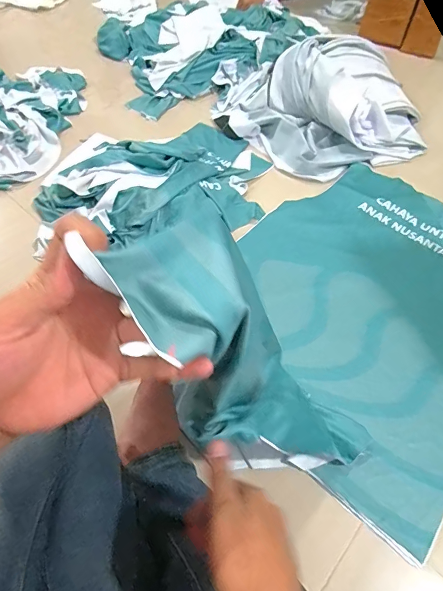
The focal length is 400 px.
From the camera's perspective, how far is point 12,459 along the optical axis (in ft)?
1.323

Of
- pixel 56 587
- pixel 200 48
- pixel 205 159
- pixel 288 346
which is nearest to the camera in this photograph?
pixel 56 587

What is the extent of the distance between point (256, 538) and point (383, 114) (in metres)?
1.040

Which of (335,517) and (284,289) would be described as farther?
(284,289)

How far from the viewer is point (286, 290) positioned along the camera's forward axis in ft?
2.582

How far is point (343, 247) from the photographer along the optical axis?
0.878 meters

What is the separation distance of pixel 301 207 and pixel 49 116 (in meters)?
0.711

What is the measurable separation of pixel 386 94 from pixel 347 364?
788mm

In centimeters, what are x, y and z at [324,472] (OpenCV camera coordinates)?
(16.0, 27.3, 61.3)

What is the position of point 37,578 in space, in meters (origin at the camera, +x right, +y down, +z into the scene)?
(-0.186, 0.286, 0.400)

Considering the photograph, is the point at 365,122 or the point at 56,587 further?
the point at 365,122

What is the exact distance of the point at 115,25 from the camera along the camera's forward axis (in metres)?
1.264

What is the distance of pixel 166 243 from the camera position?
24.4cm

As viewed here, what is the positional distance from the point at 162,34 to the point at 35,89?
435 mm

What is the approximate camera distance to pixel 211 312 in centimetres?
24.8

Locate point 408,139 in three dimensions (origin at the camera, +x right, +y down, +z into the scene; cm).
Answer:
(50.2, -41.9, 106.1)

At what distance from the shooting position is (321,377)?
2.258 feet

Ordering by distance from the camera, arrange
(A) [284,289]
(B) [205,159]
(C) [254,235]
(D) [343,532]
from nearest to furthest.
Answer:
1. (D) [343,532]
2. (A) [284,289]
3. (C) [254,235]
4. (B) [205,159]

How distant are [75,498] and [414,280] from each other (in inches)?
29.50

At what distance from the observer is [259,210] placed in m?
0.933

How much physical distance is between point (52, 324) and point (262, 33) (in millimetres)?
1306

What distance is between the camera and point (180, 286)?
0.245 meters
